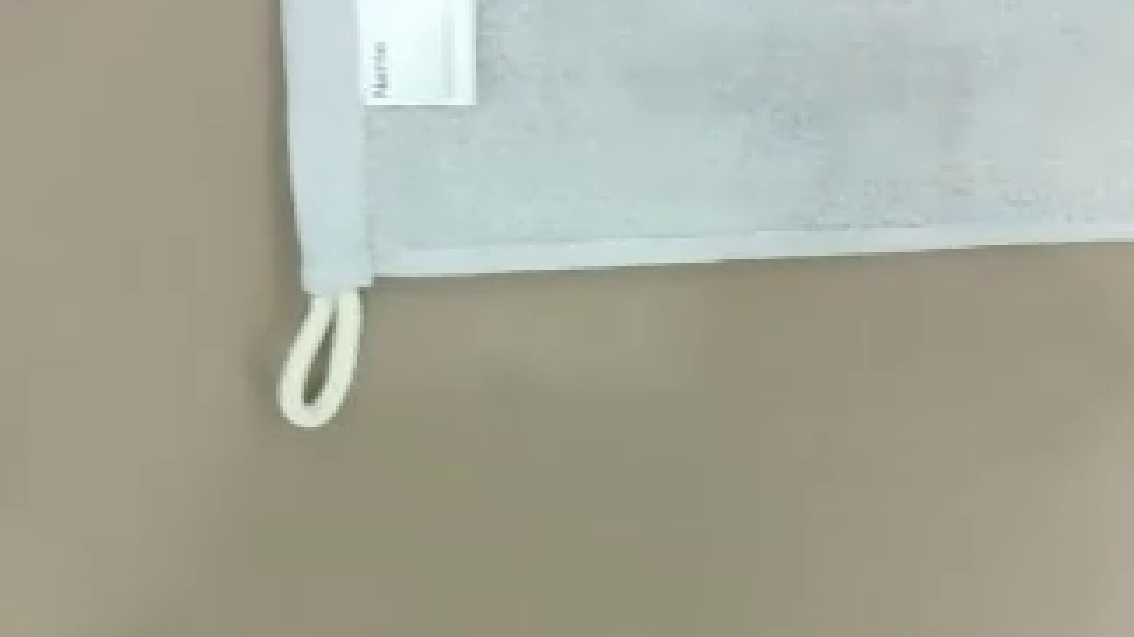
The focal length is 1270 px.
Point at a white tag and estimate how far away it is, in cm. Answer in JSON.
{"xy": [418, 15], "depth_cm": 28.1}
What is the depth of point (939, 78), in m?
0.308
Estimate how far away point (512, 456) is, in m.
0.328
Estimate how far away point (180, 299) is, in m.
0.297
